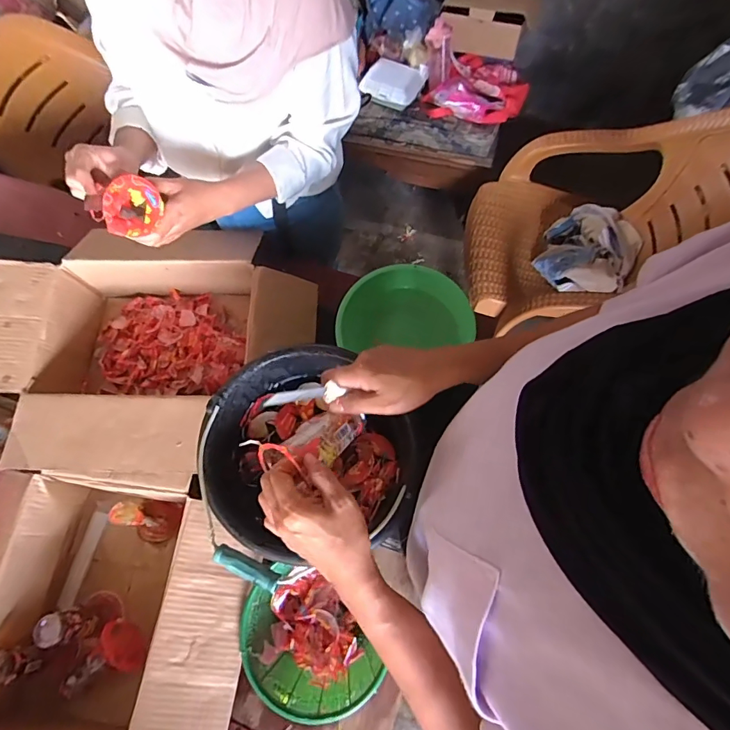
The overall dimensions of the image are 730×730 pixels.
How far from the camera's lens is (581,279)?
3.970ft

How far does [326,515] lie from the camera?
38.5 centimetres

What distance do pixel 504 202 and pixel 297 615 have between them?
4.165 feet

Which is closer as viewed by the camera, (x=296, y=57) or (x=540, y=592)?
(x=540, y=592)

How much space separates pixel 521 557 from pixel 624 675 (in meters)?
0.070

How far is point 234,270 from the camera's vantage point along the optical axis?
77.2 cm

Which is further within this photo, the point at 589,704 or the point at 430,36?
the point at 430,36

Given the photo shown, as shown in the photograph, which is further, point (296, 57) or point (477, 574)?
point (296, 57)

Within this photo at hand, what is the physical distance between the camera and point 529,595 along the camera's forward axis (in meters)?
0.243

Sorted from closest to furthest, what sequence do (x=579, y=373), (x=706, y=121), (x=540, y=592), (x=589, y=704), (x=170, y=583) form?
(x=589, y=704) < (x=540, y=592) < (x=579, y=373) < (x=170, y=583) < (x=706, y=121)

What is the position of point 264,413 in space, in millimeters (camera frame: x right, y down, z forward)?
(-146, 70, 634)

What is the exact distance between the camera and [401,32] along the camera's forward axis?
1492 mm

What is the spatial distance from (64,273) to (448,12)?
136.0 cm

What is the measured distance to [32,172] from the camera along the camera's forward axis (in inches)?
50.10

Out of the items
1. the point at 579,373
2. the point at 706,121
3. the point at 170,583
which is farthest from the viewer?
the point at 706,121

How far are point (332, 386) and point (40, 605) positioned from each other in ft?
1.954

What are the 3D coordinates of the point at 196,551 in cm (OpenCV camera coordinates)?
(-23.7, 26.2, 61.5)

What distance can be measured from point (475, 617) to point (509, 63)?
1.748 m

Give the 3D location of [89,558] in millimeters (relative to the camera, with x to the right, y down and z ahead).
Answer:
(-452, 316, 718)

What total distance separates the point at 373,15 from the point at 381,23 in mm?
43

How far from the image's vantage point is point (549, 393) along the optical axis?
0.284 meters

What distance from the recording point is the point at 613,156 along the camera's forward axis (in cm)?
126.0

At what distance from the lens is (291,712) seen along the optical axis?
0.554 metres
